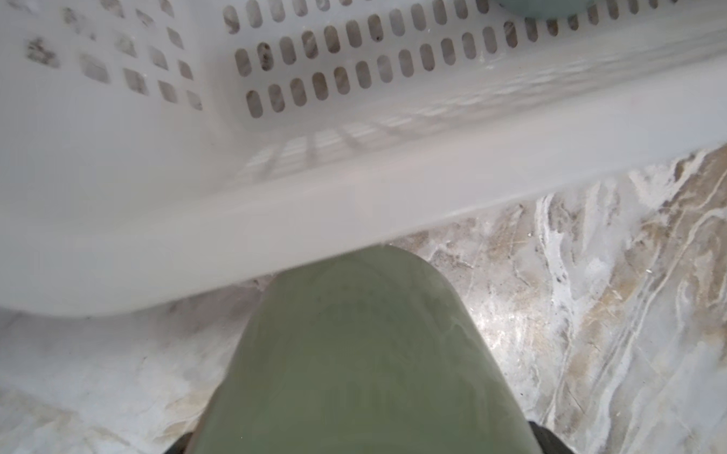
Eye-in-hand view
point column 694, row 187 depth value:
0.18 m
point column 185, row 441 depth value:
0.09 m
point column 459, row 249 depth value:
0.17 m
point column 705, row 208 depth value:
0.18 m
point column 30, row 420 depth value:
0.16 m
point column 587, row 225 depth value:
0.17 m
